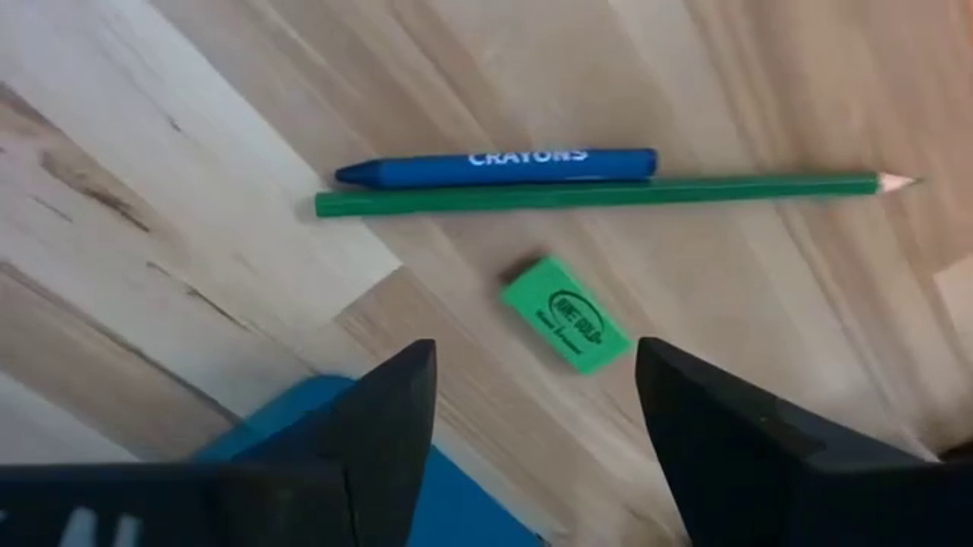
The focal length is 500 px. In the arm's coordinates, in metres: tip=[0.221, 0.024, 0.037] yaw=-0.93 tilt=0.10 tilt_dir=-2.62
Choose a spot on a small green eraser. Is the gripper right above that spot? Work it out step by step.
Small green eraser: pixel (566, 316)
Spot straight below the gripper: (531, 267)
Gap right in the picture ≈ 0.012 m
Gap up in the picture ≈ -0.016 m
Picture right, in the arm's axes = (cos(yaw), sin(yaw)) = (cos(-0.93), sin(-0.93)) = (0.598, -0.802)
Picture up, in the arm's axes = (-sin(yaw), cos(yaw)) = (0.802, 0.598)
Move = gap right · picture right + gap up · picture up = 0.012 · (0.598, -0.802) + (-0.016) · (0.802, 0.598) = (-0.006, -0.019) m
New position = tip + move = (0.221, 0.024) + (-0.006, -0.019) = (0.215, 0.005) m
Length of the move = √((-0.006)² + (-0.019)²) = 0.01992 m
Lined up (within 0.02 m)? 0.01992 < 0.02, so yes
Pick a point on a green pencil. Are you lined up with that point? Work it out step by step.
Green pencil: pixel (610, 193)
Spot straight below the gripper: (531, 267)
Gap right in the picture ≈ 0.022 m
Gap up in the picture ≈ 0.024 m
Picture right, in the arm's axes = (cos(yaw), sin(yaw)) = (cos(-0.93), sin(-0.93)) = (0.598, -0.802)
Picture up, in the arm's axes = (-sin(yaw), cos(yaw)) = (0.802, 0.598)
Move = gap right · picture right + gap up · picture up = 0.022 · (0.598, -0.802) + 0.024 · (0.802, 0.598) = (0.032, -0.003) m
New position = tip + move = (0.221, 0.024) + (0.032, -0.003) = (0.253, 0.021) m
Length of the move = √(0.032² + (-0.003)²) = 0.032 m
Lined up (within 0.02 m)? 0.032 ≥ 0.02, so no
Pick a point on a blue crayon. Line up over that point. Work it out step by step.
Blue crayon: pixel (497, 164)
Spot straight below the gripper: (531, 267)
Gap right in the picture ≈ -0.010 m
Gap up in the picture ≈ 0.033 m
Picture right, in the arm's axes = (cos(yaw), sin(yaw)) = (cos(-0.93), sin(-0.93)) = (0.598, -0.802)
Picture up, in the arm's axes = (-sin(yaw), cos(yaw)) = (0.802, 0.598)
Move = gap right · picture right + gap up · picture up = -0.010 · (0.598, -0.802) + 0.033 · (0.802, 0.598) = (0.020, 0.028) m
New position = tip + move = (0.221, 0.024) + (0.020, 0.028) = (0.241, 0.052) m
Length of the move = √(0.020² + 0.028²) = 0.034 m
Lined up before moving (within 0.02 m)? 0.034 ≥ 0.02, so no
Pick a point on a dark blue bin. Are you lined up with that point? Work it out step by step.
Dark blue bin: pixel (453, 499)
Spot straight below the gripper: (531, 267)
Gap right in the picture ≈ -0.028 m
Gap up in the picture ≈ -0.103 m
Picture right, in the arm's axes = (cos(yaw), sin(yaw)) = (cos(-0.93), sin(-0.93)) = (0.598, -0.802)
Picture up, in the arm's axes = (-sin(yaw), cos(yaw)) = (0.802, 0.598)
Move = gap right · picture right + gap up · picture up = -0.028 · (0.598, -0.802) + (-0.103) · (0.802, 0.598) = (-0.099, -0.039) m
New position = tip + move = (0.221, 0.024) + (-0.099, -0.039) = (0.122, -0.015) m
Length of the move = √((-0.099)² + (-0.039)²) = 0.106 m
Lined up (within 0.02 m)? 0.106 ≥ 0.02, so no
